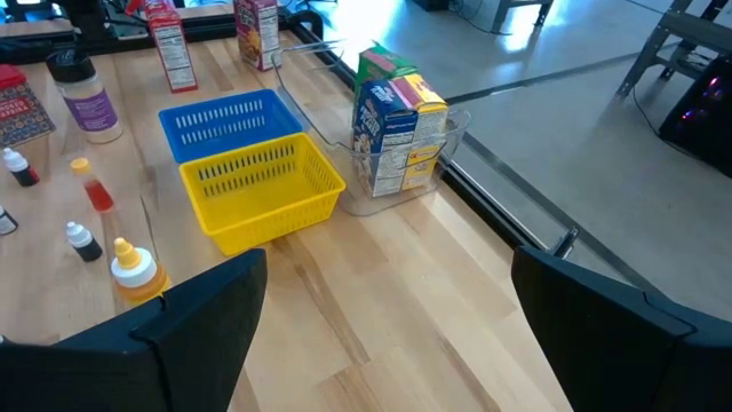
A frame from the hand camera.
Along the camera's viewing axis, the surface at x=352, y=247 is 42 cm out.
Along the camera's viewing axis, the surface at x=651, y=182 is 196 cm out.
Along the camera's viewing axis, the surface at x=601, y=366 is 7 cm out.
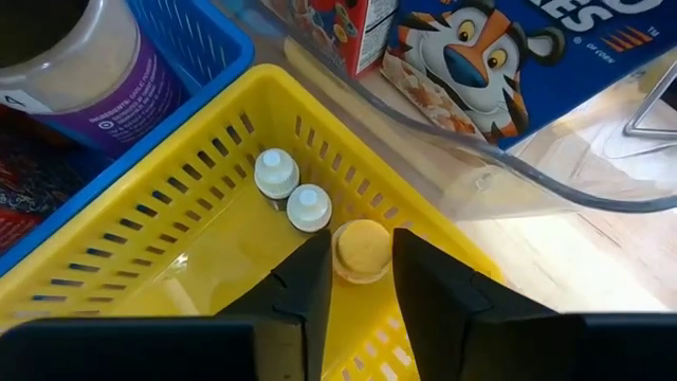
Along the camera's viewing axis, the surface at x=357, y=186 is 13 cm out.
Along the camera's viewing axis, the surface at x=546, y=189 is 18 cm out.
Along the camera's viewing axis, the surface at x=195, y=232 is 16 cm out.
